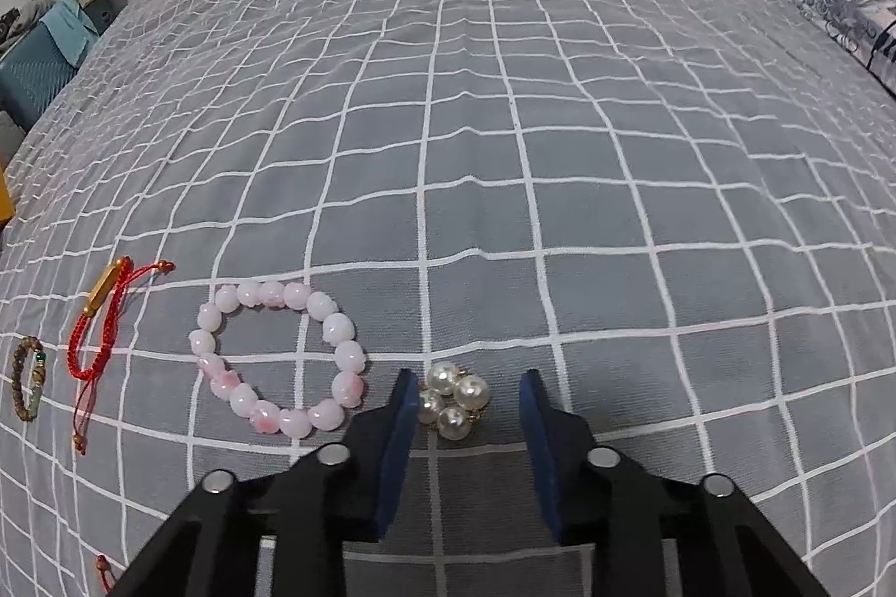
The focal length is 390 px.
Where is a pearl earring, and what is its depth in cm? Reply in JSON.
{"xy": [454, 395], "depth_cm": 12.4}
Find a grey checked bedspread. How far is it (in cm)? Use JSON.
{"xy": [552, 132], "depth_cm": 18.7}
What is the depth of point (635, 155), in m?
0.18
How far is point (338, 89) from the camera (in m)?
0.22
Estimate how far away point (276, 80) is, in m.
0.25
